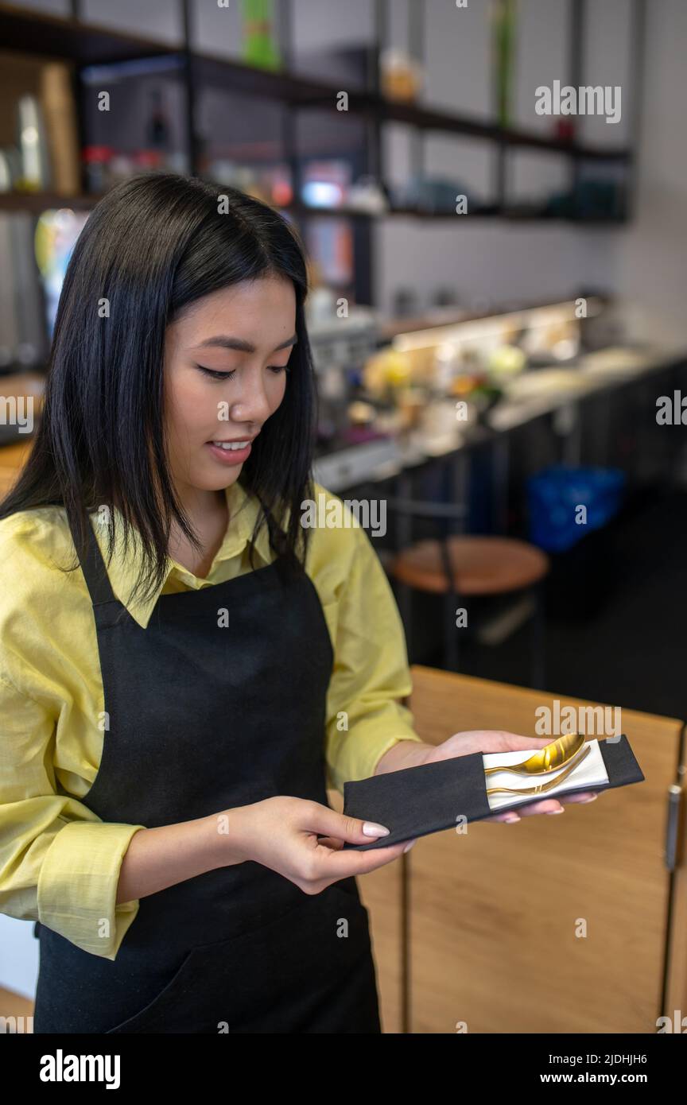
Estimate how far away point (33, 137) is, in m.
2.691
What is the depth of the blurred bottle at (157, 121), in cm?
343.4
